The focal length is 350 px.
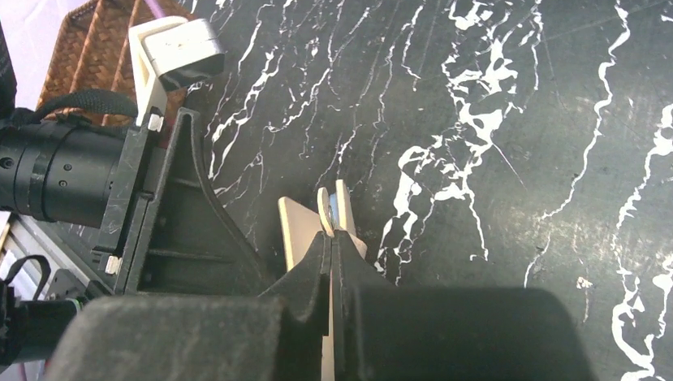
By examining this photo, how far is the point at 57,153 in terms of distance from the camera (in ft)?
0.608

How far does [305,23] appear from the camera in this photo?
0.341 metres

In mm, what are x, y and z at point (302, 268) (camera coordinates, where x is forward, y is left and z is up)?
(99, 10, -22)

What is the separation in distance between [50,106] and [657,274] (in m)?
0.336

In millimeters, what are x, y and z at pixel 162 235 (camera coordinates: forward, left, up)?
(187, 93, -24)

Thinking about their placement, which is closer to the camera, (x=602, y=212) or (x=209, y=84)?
(x=602, y=212)

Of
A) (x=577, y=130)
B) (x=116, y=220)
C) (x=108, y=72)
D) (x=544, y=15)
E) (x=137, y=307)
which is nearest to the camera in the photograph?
(x=137, y=307)

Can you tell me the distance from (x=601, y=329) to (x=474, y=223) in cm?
8.1

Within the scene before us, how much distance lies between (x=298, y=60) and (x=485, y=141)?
19.3 centimetres

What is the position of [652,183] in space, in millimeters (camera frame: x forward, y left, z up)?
(178, -162, 4)

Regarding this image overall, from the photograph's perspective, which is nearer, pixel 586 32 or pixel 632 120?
pixel 632 120

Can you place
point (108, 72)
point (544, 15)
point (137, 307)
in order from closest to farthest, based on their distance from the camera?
point (137, 307) → point (544, 15) → point (108, 72)

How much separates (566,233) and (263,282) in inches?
6.88

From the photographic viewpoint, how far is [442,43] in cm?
26.0

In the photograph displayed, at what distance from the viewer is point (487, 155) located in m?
0.224

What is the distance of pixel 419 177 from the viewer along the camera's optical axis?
9.59 inches

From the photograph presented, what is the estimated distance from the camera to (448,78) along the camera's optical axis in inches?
9.87

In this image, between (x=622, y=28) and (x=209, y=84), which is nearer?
(x=622, y=28)

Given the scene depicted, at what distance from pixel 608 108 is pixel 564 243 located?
81 millimetres

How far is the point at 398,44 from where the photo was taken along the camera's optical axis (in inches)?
11.03

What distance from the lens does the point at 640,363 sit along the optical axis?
164 millimetres

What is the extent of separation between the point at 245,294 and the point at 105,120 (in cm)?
24.6

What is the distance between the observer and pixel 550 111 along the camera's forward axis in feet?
0.693
